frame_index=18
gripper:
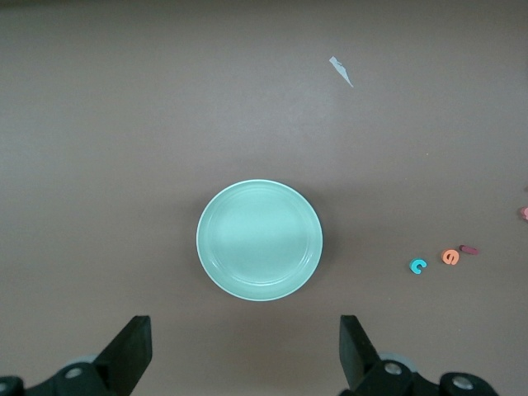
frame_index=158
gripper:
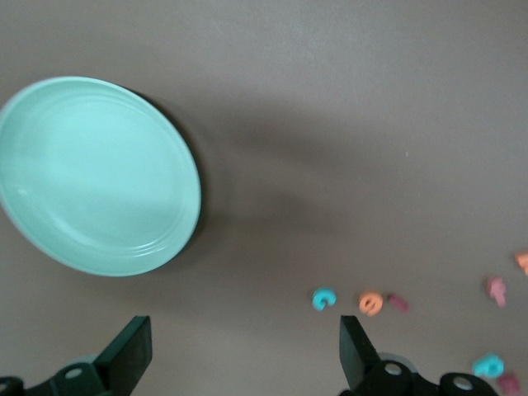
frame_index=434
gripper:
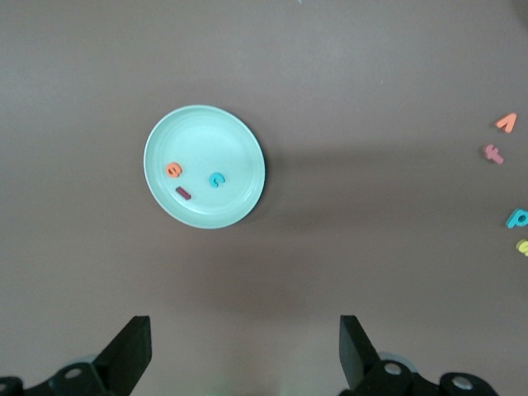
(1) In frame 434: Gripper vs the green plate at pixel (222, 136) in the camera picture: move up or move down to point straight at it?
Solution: Up.
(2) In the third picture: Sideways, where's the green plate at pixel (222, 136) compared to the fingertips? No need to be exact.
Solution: 0.06 m to the left.
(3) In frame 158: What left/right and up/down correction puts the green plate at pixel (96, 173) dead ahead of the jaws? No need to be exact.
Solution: 0.16 m to the left; 0.08 m up.
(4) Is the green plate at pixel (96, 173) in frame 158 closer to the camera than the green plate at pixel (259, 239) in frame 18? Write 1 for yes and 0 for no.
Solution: 1
